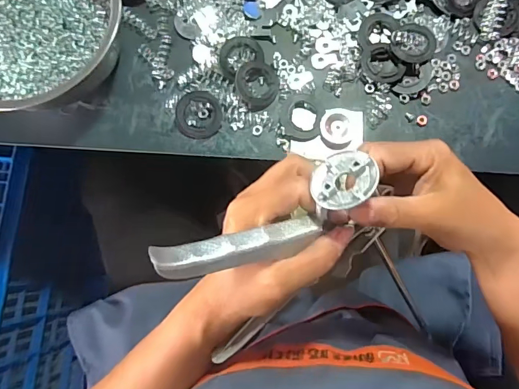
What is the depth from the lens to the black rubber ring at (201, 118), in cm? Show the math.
Opposite edges: (198, 90), (198, 140)
Actual span across the view ≈ 5.2 cm
Span in the image = 140 - 90 = 50 px
Focal length ≈ 420 px
Distance from the camera = focal length × actual span / span in the image = 420 × 5.2 / 50 = 43.7 cm
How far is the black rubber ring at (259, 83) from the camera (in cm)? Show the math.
Opposite edges: (256, 61), (256, 112)
Actual span across the view ≈ 5.4 cm
Span in the image = 112 - 61 = 51 px
Distance from the camera = focal length × actual span / span in the image = 420 × 5.4 / 51 = 44.5 cm
